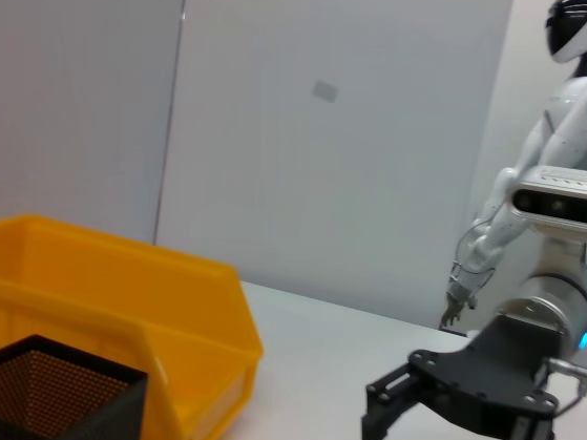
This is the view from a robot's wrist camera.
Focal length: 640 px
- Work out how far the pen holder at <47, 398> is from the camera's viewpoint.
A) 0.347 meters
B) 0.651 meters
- A
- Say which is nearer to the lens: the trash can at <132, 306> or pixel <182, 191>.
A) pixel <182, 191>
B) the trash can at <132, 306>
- B
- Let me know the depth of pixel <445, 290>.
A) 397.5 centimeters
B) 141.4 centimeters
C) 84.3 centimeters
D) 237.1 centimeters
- C
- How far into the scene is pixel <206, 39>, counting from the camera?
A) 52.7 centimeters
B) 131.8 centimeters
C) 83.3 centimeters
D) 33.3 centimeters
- C
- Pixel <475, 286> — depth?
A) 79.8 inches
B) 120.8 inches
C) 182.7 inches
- A
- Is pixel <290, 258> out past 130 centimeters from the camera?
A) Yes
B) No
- B
